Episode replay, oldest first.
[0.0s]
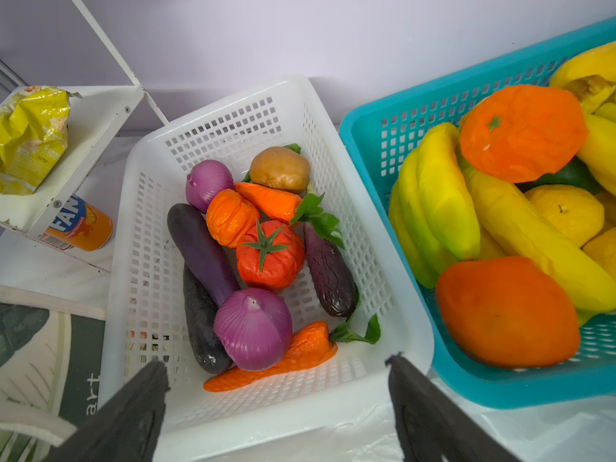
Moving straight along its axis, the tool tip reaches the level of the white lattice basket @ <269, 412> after 43 mm.
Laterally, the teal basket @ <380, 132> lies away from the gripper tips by 126 mm right.
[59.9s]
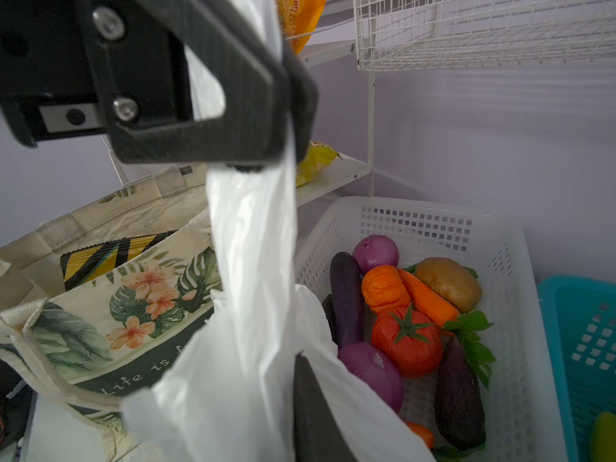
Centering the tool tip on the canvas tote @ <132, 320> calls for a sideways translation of 132 mm left.
